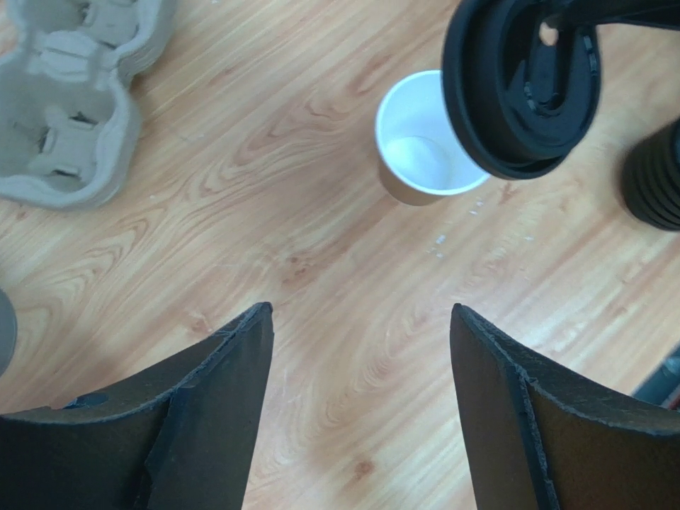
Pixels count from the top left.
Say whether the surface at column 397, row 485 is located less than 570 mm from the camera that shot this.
yes

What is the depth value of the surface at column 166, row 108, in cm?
39.7

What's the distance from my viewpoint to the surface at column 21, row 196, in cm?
31.9

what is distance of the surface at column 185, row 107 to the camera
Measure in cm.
39.8

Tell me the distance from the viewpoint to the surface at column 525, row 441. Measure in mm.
77

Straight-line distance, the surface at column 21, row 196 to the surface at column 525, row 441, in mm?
353

